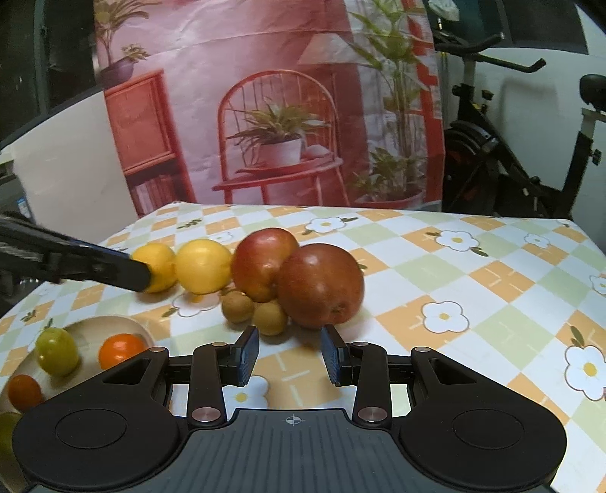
Is it the case that the lemon at [159, 266] lies farther from the camera than the longan at [270, 317]? Answer: Yes.
What distance is the spot at pixel [129, 212] from the camera at (cm)? Answer: 108.5 centimetres.
The spot at pixel [96, 452] is how far from the camera (cm)? Answer: 3.6 centimetres.
Could you estimate how far the beige plate at [110, 321] is from the camera (cm)? Answer: 22.3 centimetres.
What depth does the camera see the green fruit at [57, 351] at (cm)? Answer: 17.5 centimetres.
distance from camera to the spot at pixel [219, 27] (cm)? Answer: 62.4 centimetres.
Give me the range from the camera to the spot at pixel [213, 79]. (Unit: cm) Answer: 70.8 centimetres.
